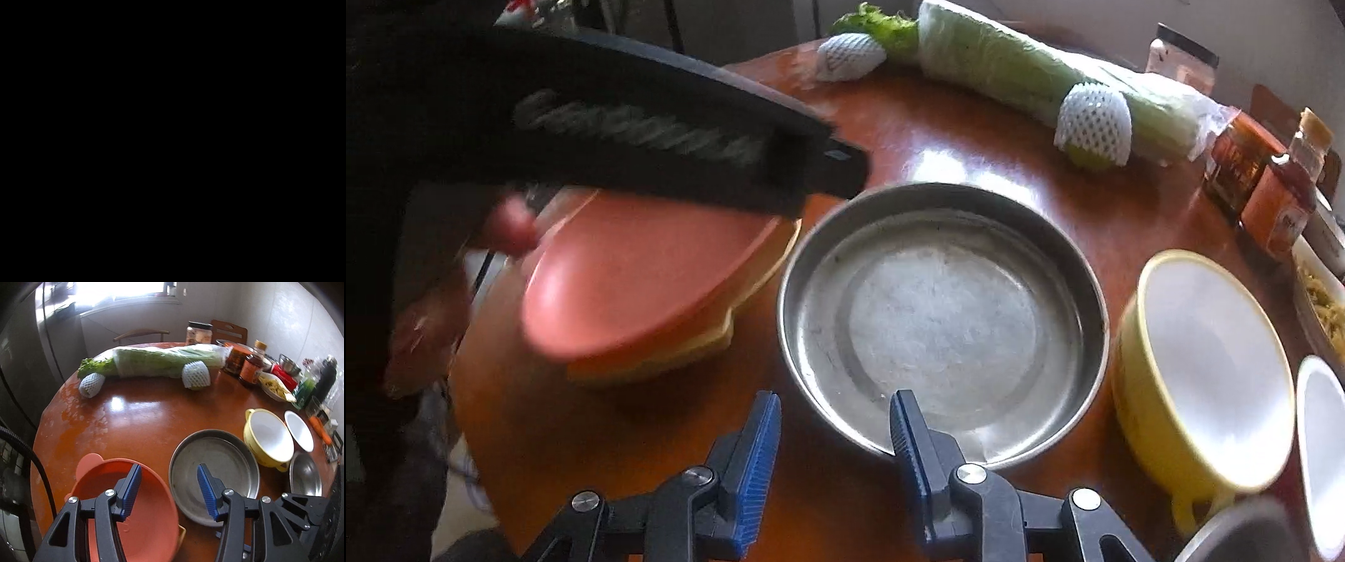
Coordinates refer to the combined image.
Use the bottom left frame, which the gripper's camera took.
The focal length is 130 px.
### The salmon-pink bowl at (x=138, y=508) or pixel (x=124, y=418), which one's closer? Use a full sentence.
Of pixel (x=124, y=418) and the salmon-pink bowl at (x=138, y=508), the lower depth value goes to the salmon-pink bowl at (x=138, y=508).

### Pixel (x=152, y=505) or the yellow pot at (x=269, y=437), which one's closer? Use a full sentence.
Of the yellow pot at (x=269, y=437) and pixel (x=152, y=505), the lower depth value goes to pixel (x=152, y=505).

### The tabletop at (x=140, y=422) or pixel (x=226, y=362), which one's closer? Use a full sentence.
Of pixel (x=226, y=362) and the tabletop at (x=140, y=422), the lower depth value goes to the tabletop at (x=140, y=422).

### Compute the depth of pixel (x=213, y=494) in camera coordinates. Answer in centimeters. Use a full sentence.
In this image, the depth of pixel (x=213, y=494) is roughly 7.7 cm.

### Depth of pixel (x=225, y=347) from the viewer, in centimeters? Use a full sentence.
Looking through the camera, pixel (x=225, y=347) is about 29.3 cm away.

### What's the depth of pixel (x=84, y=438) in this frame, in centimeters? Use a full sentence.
From the lens, pixel (x=84, y=438) is about 20.9 cm away.

